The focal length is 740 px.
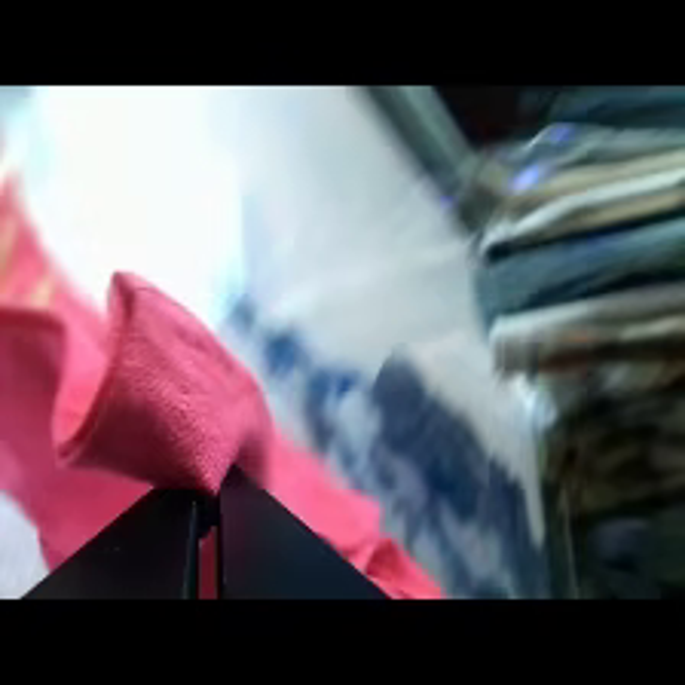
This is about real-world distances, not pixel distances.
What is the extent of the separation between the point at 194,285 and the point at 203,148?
11.4cm

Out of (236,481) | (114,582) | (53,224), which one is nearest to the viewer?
(114,582)

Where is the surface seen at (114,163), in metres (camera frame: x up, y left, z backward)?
(0.119, 0.126, -0.459)

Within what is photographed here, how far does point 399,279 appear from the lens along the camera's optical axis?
0.740 m

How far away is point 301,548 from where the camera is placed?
0.376 feet

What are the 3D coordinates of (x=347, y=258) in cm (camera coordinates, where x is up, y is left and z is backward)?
(8.7, -2.7, -66.5)

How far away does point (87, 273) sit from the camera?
418mm

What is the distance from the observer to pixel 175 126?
51.6cm

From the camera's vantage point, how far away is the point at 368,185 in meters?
0.736

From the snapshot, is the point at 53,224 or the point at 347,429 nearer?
the point at 53,224

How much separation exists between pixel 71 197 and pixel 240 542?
0.355m

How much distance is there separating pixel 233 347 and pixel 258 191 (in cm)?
14.2

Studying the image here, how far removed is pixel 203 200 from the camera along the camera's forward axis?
52.0cm

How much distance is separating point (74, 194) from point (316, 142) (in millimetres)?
299

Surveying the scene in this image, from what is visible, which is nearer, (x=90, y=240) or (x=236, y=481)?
(x=236, y=481)

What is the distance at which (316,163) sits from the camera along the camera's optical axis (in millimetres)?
661

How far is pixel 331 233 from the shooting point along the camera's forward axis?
25.73 inches

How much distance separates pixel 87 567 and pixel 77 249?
13.39 inches

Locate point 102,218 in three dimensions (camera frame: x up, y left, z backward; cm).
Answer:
(8.1, 12.8, -43.9)

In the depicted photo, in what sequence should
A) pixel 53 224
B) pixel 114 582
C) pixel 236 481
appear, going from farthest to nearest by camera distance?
pixel 53 224 → pixel 236 481 → pixel 114 582

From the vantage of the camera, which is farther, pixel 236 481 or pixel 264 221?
pixel 264 221

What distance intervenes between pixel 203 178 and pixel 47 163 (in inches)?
5.19

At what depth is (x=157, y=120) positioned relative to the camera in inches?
19.75
